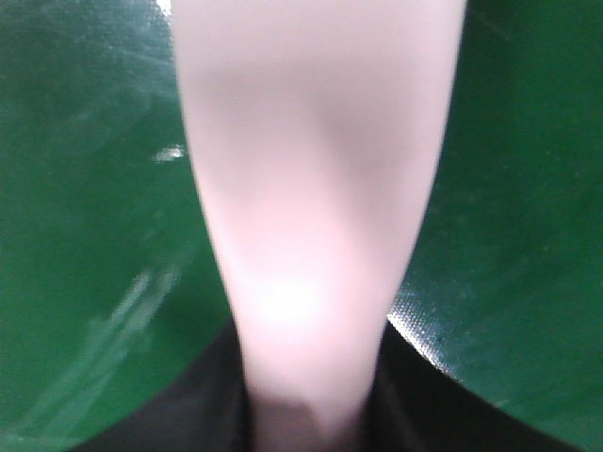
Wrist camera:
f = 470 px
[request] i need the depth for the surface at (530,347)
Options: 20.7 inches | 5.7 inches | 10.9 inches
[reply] 5.7 inches
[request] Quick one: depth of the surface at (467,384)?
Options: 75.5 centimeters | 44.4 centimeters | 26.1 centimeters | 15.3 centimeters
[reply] 15.3 centimeters
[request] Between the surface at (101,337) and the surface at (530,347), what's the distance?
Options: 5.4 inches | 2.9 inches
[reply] 5.4 inches
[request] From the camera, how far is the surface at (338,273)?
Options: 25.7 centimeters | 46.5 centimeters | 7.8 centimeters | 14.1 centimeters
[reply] 7.8 centimeters
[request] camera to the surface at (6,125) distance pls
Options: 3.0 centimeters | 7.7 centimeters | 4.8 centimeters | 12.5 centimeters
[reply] 12.5 centimeters
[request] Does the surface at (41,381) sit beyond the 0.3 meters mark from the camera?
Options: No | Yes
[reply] No
